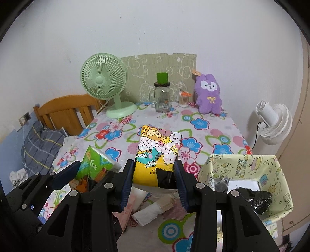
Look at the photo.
The real-world width of the yellow cartoon tissue pack seen at (x=157, y=153) is close to 0.04 m.
distance from the yellow cartoon tissue pack seen at (x=157, y=153) to the yellow patterned box seen at (x=242, y=166) is roughly 0.22 m
